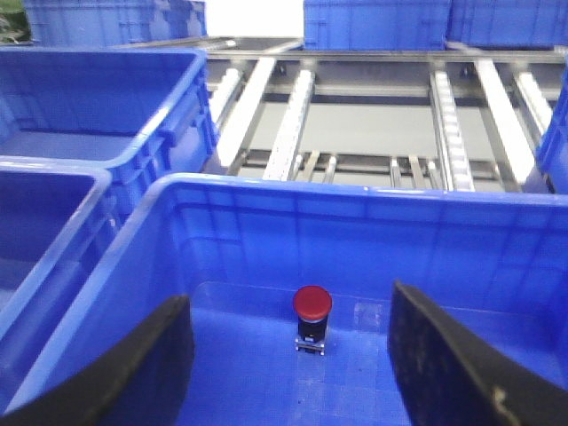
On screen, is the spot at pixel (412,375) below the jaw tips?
Yes.
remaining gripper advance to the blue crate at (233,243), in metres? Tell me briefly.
0.34 meters forward.
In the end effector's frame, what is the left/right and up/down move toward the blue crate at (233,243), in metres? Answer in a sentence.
Move the gripper 0.06 meters to the left and 0.14 meters down.
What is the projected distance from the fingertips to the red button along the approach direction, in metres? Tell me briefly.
Something like 0.27 meters.
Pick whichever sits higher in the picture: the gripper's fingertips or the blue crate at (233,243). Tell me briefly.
The blue crate at (233,243) is higher in the picture.
